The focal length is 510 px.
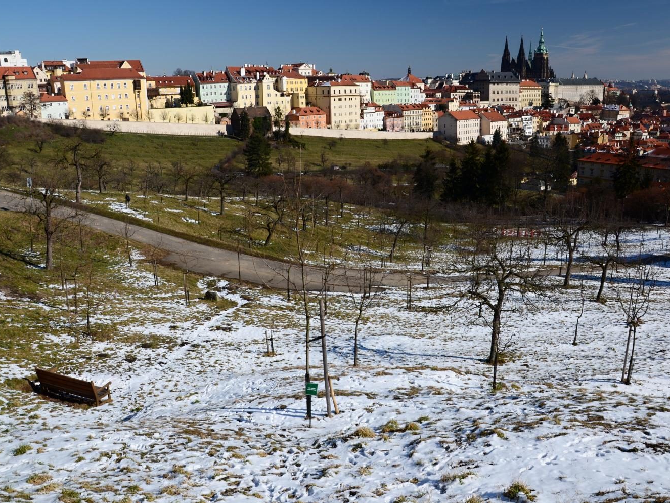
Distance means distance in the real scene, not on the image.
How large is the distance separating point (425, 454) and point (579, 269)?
34441 millimetres

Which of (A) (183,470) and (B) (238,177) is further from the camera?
(B) (238,177)

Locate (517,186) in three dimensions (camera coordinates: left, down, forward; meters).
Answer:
(-26.34, -9.32, 73.41)

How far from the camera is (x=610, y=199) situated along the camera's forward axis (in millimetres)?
63144

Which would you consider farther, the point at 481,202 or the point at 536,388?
the point at 481,202

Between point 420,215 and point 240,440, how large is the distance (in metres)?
42.2

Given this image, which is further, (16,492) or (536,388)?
(536,388)

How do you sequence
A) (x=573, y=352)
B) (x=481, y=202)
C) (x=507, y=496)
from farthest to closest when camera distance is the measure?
1. (x=481, y=202)
2. (x=573, y=352)
3. (x=507, y=496)

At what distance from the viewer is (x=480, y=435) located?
10.9 meters

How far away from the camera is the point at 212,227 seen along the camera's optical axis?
41.3 metres

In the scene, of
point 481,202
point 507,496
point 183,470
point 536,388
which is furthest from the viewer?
point 481,202

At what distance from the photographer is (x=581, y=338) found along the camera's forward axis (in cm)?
2259

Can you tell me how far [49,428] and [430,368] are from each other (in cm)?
1155

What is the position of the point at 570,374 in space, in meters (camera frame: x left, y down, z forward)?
(-8.06, 4.22, 17.35)

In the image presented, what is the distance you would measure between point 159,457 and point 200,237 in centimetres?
2849

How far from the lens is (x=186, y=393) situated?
15.9 metres

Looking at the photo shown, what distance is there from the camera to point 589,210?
2142 inches

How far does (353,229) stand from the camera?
50.5m

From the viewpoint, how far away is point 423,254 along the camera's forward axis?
40365 millimetres

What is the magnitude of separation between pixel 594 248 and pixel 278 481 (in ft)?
149

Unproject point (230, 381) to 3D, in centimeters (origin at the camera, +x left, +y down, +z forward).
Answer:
(341, 423, 1681)

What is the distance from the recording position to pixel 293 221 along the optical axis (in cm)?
4542

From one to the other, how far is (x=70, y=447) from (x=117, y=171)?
207 feet
